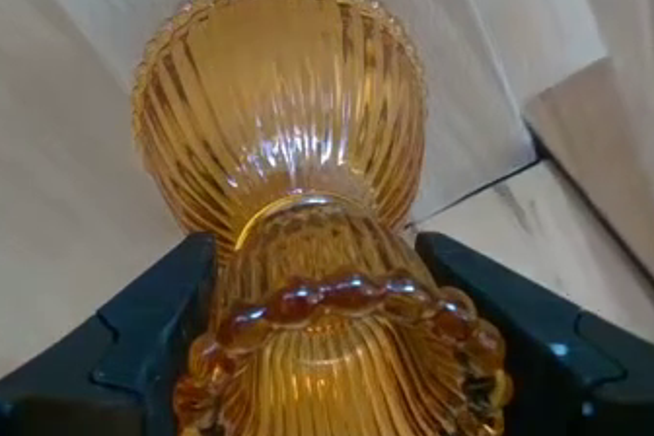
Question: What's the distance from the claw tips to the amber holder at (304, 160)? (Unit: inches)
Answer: 0.7 inches

